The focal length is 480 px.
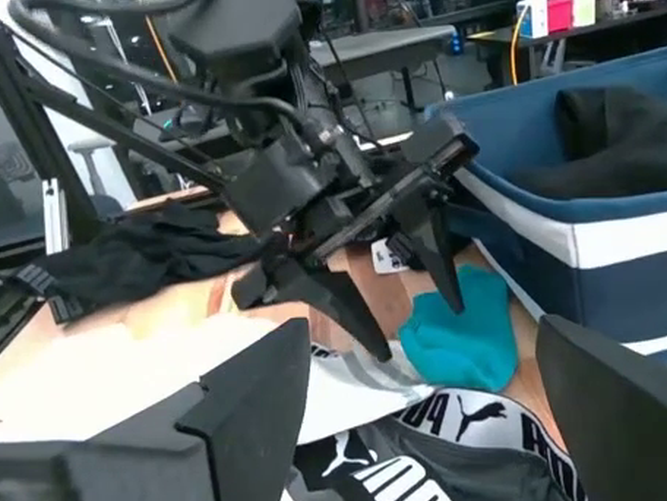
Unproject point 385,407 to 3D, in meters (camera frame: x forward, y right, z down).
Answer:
(0.271, 0.031, 0.091)

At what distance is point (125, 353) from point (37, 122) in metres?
0.398

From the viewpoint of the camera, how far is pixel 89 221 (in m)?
0.727

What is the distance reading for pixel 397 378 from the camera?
301mm

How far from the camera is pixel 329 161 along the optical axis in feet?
0.850

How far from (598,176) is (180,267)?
43.4 centimetres

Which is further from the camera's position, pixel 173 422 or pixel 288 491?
pixel 288 491

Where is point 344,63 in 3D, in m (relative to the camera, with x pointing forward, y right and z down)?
(1.068, 0.027, -0.419)

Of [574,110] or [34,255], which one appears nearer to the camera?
[574,110]

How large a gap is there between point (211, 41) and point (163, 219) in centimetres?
42.7

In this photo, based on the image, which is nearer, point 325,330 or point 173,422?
point 173,422

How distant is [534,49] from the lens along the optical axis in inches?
88.33

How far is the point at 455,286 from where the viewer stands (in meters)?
0.272

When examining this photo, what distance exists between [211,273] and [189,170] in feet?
0.784

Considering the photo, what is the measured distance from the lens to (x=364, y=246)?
20.14 inches

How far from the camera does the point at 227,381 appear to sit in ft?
0.245

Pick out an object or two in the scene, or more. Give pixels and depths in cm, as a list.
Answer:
- small teal cloth (465, 333): 32.6 cm

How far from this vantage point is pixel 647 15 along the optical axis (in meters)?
2.128
